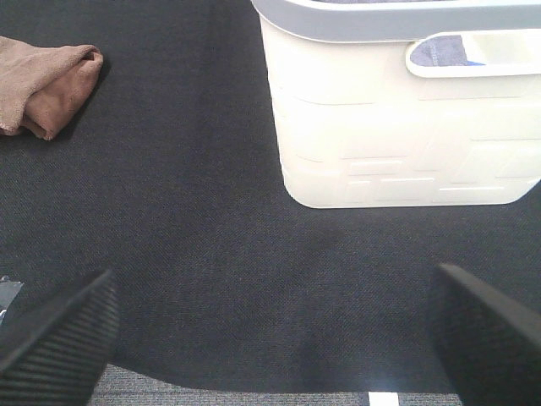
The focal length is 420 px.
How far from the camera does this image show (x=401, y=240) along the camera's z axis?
15.02 inches

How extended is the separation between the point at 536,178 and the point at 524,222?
0.057m

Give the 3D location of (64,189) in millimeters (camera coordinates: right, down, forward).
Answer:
(-199, 1, 412)

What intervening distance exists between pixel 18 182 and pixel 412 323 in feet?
1.262

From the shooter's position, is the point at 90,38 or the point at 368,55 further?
the point at 90,38

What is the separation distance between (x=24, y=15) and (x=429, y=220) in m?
0.560

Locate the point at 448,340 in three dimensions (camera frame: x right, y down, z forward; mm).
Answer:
(44, 37, 105)

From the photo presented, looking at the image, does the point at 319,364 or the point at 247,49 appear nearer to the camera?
the point at 319,364

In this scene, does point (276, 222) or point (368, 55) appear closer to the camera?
point (368, 55)

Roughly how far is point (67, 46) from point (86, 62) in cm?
2.5

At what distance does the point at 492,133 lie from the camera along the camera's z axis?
0.975 ft

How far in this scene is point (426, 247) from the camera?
378mm

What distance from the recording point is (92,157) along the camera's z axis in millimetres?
433

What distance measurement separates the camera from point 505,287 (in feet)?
1.173

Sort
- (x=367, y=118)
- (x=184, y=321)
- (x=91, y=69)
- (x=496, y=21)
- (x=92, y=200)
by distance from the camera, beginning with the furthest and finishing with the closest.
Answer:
(x=91, y=69)
(x=92, y=200)
(x=184, y=321)
(x=367, y=118)
(x=496, y=21)

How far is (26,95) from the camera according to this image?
0.411 meters

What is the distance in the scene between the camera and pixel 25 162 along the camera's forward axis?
1.409 ft

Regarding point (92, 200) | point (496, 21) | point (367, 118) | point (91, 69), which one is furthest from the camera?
point (91, 69)

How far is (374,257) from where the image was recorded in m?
0.372

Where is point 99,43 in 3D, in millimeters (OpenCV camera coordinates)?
(-213, -180, 529)

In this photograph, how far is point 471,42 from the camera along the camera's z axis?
423 mm

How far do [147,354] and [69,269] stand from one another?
105mm

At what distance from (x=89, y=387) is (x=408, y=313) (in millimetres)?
300
